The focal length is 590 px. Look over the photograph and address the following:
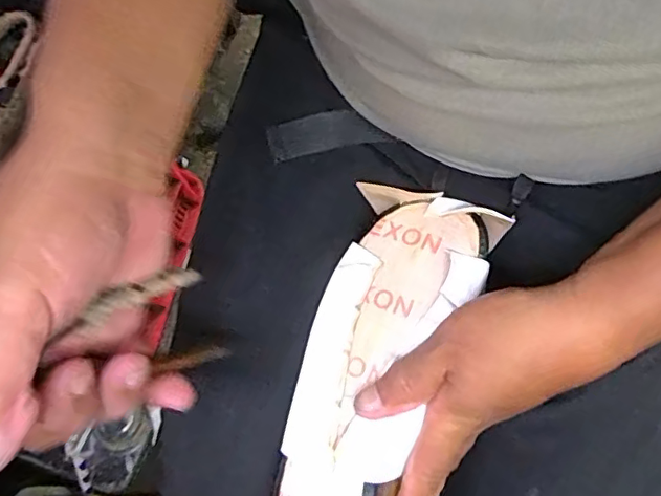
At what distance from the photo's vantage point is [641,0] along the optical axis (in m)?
0.21

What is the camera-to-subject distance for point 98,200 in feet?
0.81

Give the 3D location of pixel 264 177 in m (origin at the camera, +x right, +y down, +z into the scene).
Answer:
(-0.039, -0.043, 0.368)

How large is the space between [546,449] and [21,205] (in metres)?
0.28

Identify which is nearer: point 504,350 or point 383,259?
point 504,350

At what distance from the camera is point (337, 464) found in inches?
12.91

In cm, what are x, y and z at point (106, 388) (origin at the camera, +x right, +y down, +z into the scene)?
(-9.4, 6.0, 27.0)

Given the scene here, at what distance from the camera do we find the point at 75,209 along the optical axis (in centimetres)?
23.7

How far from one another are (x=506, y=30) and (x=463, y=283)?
0.477ft

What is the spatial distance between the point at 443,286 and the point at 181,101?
0.551 feet

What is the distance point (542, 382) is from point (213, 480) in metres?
0.20

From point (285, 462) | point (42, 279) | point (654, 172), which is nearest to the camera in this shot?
point (42, 279)

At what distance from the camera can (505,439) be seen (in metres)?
0.33

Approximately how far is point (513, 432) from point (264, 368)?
14.9 centimetres

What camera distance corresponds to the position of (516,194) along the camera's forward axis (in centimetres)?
33.9

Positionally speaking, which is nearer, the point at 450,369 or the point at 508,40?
the point at 508,40

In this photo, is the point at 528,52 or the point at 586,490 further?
the point at 586,490

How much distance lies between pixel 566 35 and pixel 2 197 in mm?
230

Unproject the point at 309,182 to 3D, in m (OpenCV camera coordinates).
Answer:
(-0.011, -0.040, 0.366)

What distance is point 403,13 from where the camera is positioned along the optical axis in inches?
9.92

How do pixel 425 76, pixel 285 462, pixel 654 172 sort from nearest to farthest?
pixel 425 76, pixel 654 172, pixel 285 462

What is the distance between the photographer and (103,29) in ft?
0.90

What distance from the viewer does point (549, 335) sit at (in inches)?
10.83
